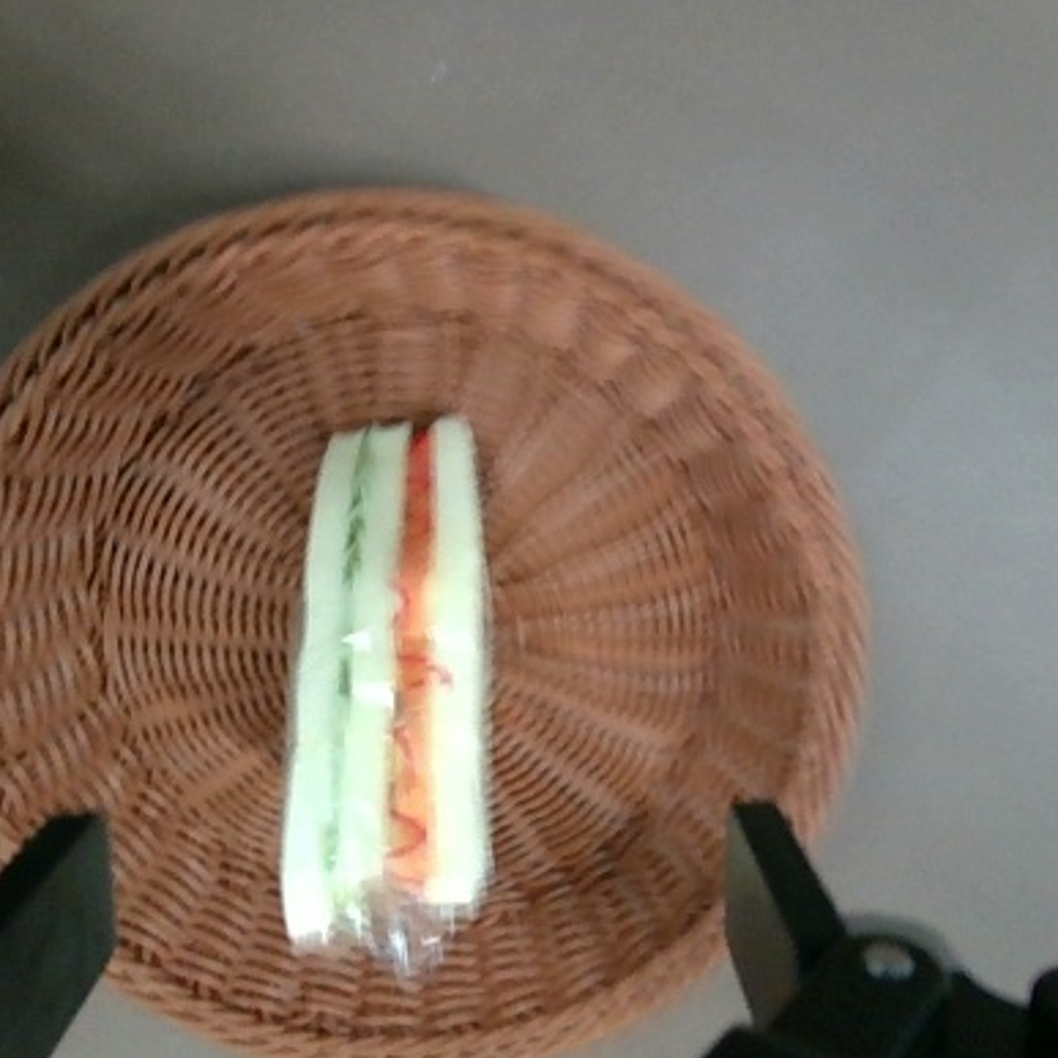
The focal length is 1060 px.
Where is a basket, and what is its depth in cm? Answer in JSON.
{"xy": [695, 482], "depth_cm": 36.0}
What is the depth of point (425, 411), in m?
0.356
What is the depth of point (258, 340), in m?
0.347
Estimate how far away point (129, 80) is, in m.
0.342
